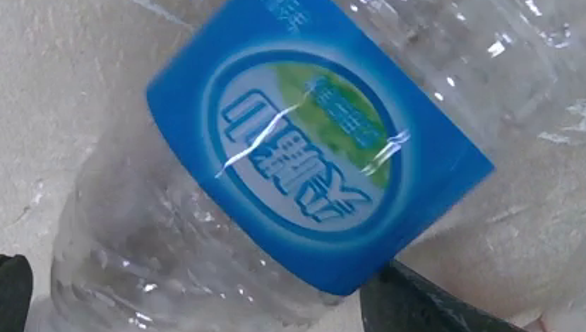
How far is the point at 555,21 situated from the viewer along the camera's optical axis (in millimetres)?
159

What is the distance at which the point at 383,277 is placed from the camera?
132mm

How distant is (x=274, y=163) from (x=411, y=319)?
0.126 ft

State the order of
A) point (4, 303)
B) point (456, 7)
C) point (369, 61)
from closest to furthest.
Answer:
1. point (369, 61)
2. point (4, 303)
3. point (456, 7)

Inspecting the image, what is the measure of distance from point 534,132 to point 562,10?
0.031 meters

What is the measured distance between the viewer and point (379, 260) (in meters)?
0.112

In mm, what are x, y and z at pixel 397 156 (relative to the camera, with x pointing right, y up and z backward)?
(17, 2, -104)

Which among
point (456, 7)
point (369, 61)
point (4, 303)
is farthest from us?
point (456, 7)

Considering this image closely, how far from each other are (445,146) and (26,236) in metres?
0.125

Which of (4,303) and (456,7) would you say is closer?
(4,303)

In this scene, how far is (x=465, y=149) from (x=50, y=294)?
13.0 centimetres

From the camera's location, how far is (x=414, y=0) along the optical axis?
15.7cm

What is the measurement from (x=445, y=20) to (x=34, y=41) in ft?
0.353

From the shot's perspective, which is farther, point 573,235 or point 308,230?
point 573,235

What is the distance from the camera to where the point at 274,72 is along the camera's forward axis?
10.3 centimetres

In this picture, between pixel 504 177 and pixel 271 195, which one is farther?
pixel 504 177

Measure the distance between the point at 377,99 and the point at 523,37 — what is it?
76 millimetres

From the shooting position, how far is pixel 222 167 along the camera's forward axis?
10.6cm

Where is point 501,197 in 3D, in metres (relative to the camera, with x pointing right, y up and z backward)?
(0.055, -0.008, -0.170)

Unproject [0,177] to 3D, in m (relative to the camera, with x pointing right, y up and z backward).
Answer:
(-0.084, -0.003, -0.166)

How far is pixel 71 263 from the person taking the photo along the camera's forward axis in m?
0.170

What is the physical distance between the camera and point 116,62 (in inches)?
6.26

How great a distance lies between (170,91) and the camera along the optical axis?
0.356 ft
